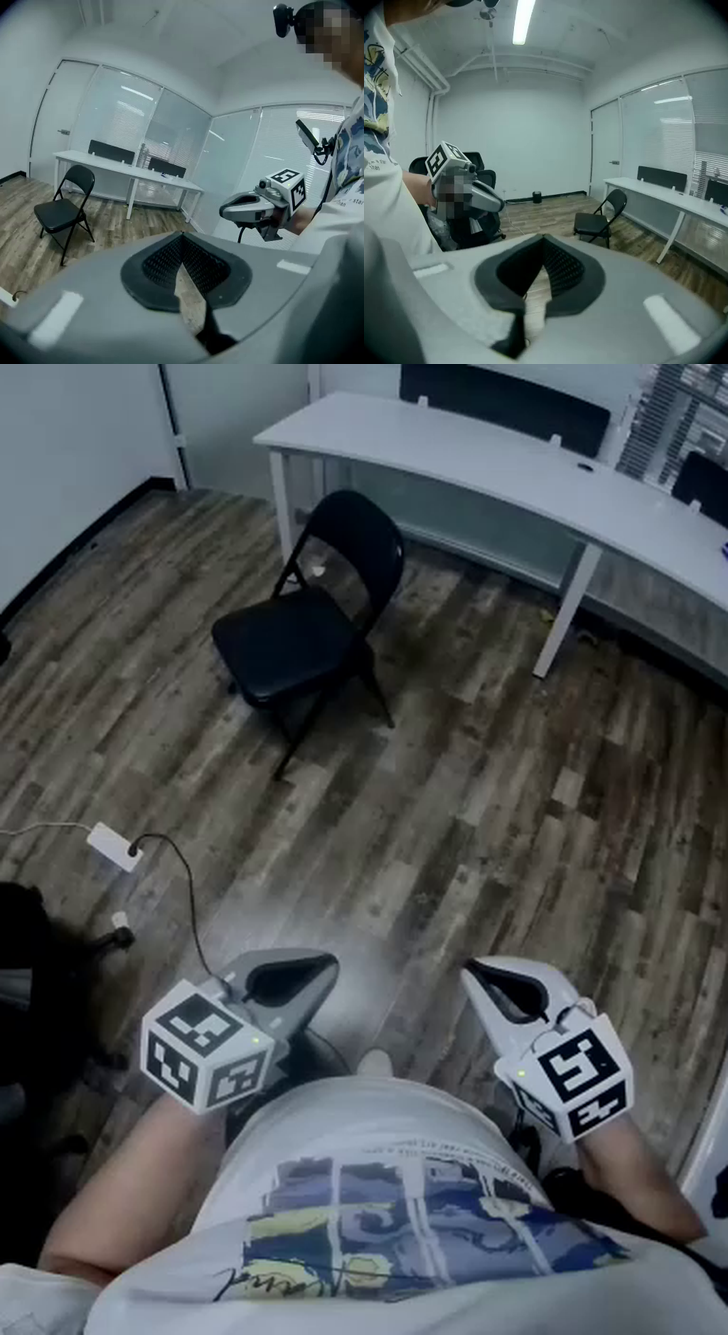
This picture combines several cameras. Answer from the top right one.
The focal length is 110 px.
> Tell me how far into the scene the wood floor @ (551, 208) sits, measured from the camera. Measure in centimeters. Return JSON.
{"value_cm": 230.1}
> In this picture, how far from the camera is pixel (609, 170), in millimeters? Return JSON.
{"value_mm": 2199}
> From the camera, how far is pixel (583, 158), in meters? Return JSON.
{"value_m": 2.863}
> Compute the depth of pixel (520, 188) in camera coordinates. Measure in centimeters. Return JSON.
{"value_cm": 257.6}
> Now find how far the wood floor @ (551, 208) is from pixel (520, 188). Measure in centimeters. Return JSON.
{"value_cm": 89.9}
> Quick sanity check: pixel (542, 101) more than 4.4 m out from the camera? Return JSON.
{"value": false}
